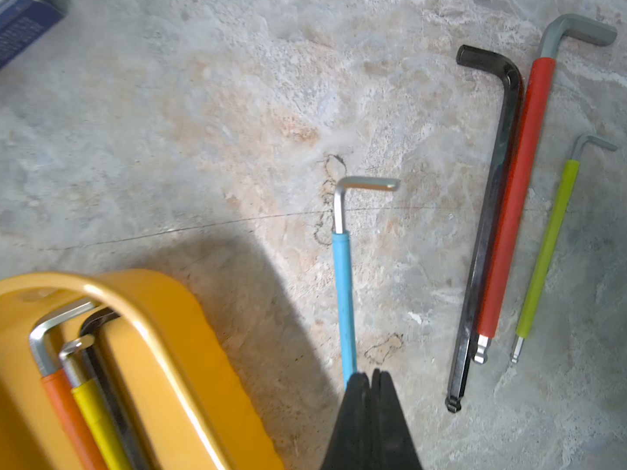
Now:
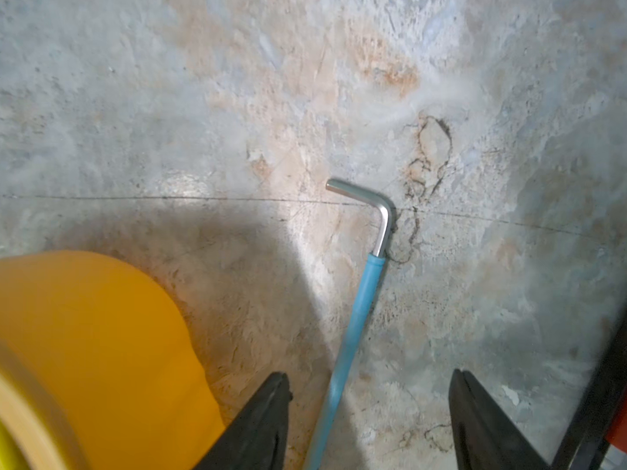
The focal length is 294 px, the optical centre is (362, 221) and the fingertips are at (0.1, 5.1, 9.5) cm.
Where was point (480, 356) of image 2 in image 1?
[390, 296]
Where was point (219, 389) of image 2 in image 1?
[226, 347]
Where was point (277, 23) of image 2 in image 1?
[231, 118]
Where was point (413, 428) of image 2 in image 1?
[356, 351]
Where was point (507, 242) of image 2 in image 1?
[392, 220]
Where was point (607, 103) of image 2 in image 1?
[433, 128]
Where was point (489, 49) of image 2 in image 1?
[357, 111]
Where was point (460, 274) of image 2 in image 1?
[367, 245]
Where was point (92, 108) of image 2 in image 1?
[127, 185]
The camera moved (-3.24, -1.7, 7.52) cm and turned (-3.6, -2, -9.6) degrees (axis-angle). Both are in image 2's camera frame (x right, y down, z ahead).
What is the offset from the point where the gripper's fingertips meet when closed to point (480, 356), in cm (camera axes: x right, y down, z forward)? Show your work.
In image 1: (390, 296)
Lens distortion: small
With the camera's turn undone = (390, 296) rotated by (3.6, 2, 9.6) degrees = (389, 281)
Parallax in x = 389 - 480 = -91 px
Pixels from centre = 389 - 362 = 27 px
Depth = (focal length × move right - pixels from centre × move ahead) / parallax = (294 × (-3.24) - 27 × 7.52) / (-91) = (-952.56 - 203.04) / (-91) = -1155.6 / (-91) = 12.7 cm
Right of the camera ≈ 5.1 cm
Down from the camera ≈ 5.5 cm
Offset = (right, down, depth) - fingertips = (5.1, 5.5, 12.7) - (0.1, 5.1, 9.5) = (5.0, 0.4, 3.2) cm
Is that point where the fingertips would close? no
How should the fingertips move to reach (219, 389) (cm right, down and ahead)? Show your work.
In image 1: (226, 347)
Lens distortion: small
With the camera's turn undone = (226, 347) rotated by (3.6, 2, 9.6) degrees = (224, 302)
Parallax in y = 302 - 389 = -87 px
Pixels from centre = 302 - 221 = 81 px
Depth = (focal length × move down - pixels from centre × move ahead) / parallax = (294 × (-1.7) - 81 × 7.52) / (-87) = (-499.8 - 609.12) / (-87) = -1108.92 / (-87) = 12.7 cm
Right of the camera ≈ -6.3 cm
Down from the camera ≈ 6.7 cm
Offset = (right, down, depth) - fingertips = (-6.3, 6.7, 12.7) - (0.1, 5.1, 9.5) = (-6.4, 1.6, 3.2) cm
Is that point where the fingertips would close? no
